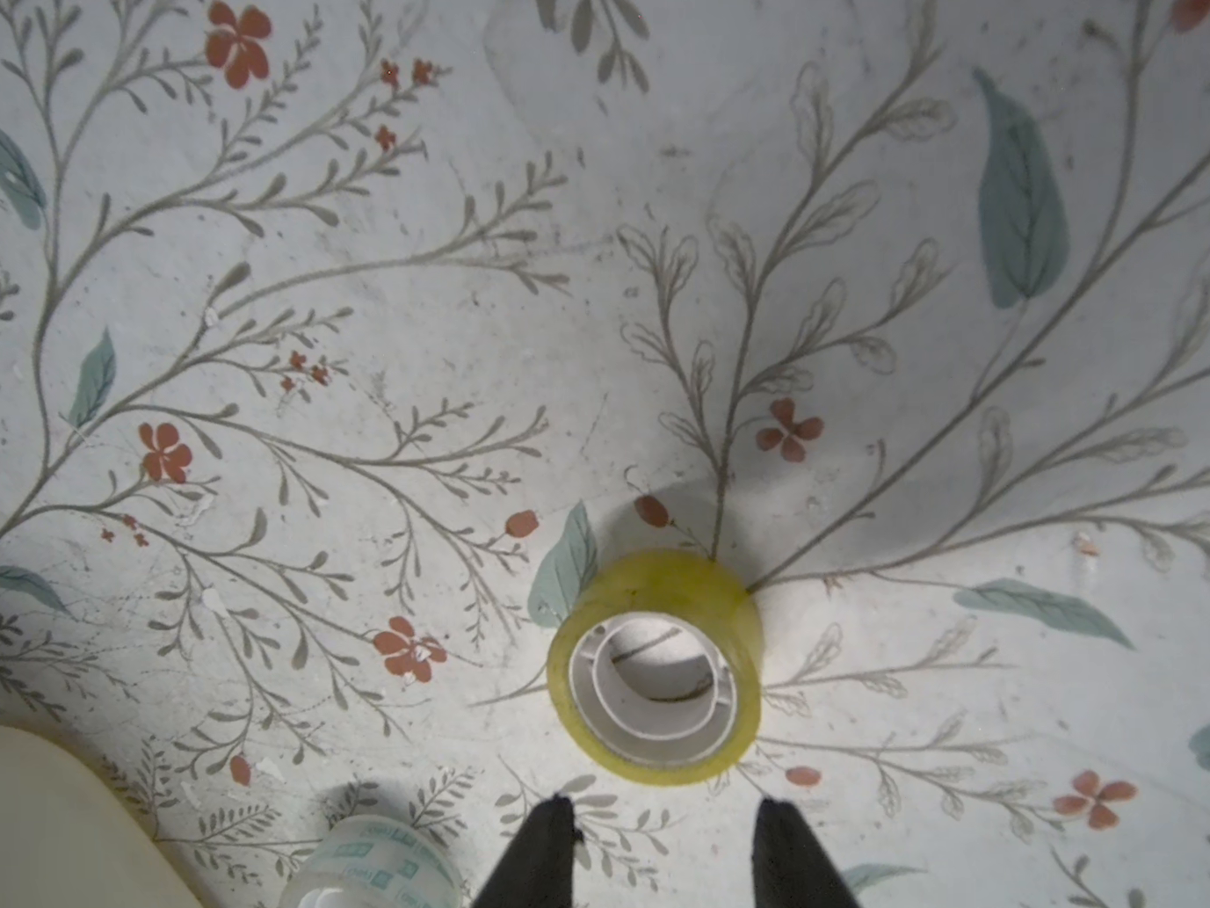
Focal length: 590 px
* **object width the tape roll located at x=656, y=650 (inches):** 1.7
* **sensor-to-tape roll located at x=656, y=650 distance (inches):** 5.5
